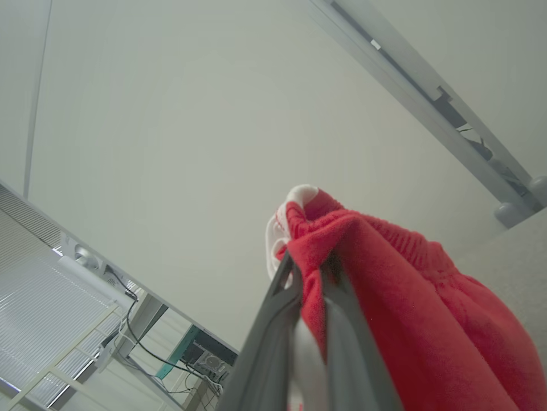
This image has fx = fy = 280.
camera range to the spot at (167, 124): 76.6 cm
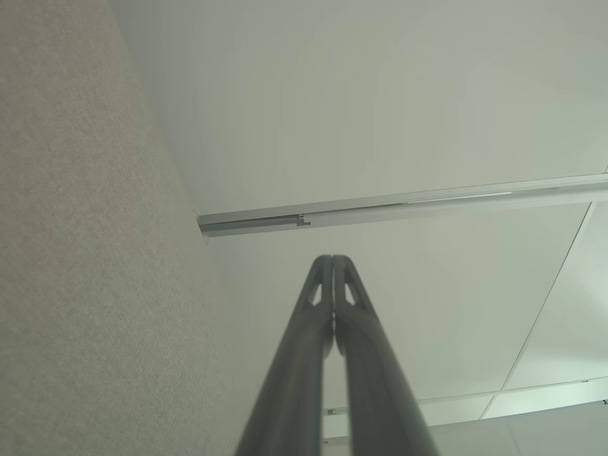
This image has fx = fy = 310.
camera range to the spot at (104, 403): 21.4 cm
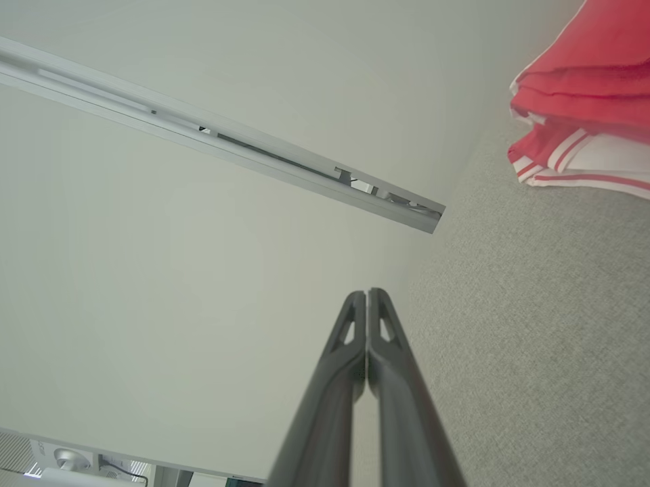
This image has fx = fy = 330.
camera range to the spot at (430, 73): 64.1 cm
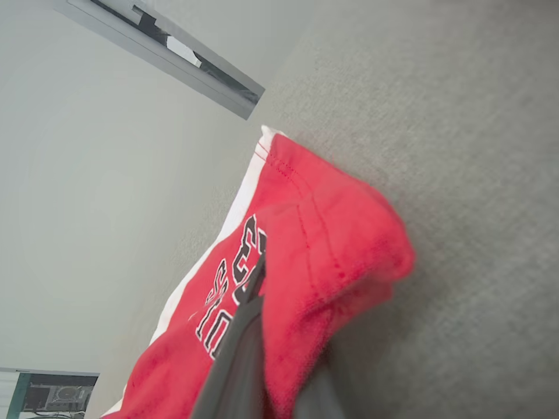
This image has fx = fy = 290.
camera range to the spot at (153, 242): 71.8 cm
